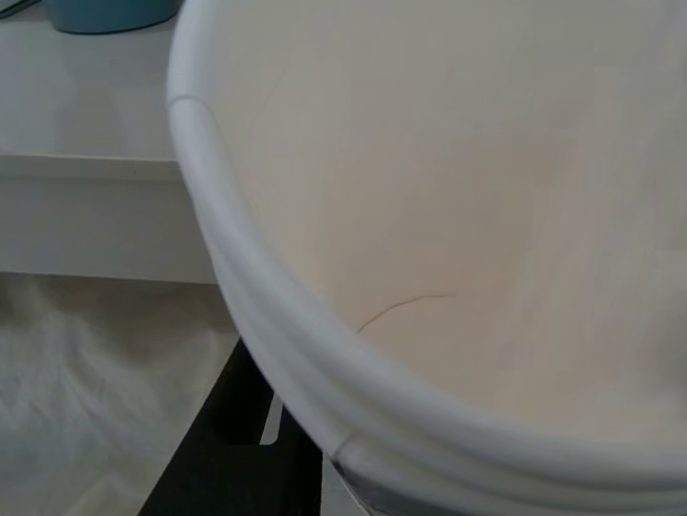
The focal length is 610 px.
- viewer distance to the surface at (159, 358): 27.4 inches
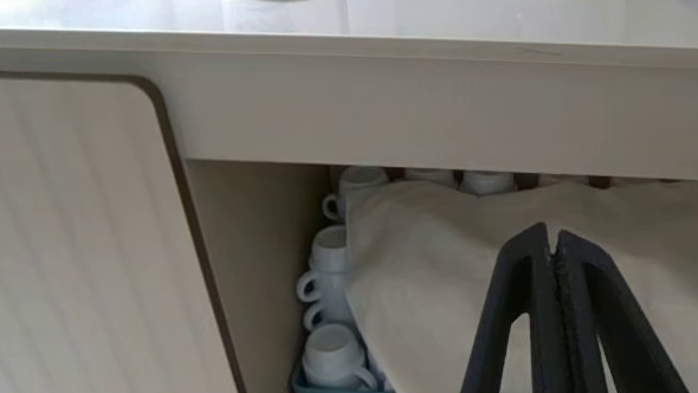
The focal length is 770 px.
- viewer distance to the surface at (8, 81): 26.0 inches
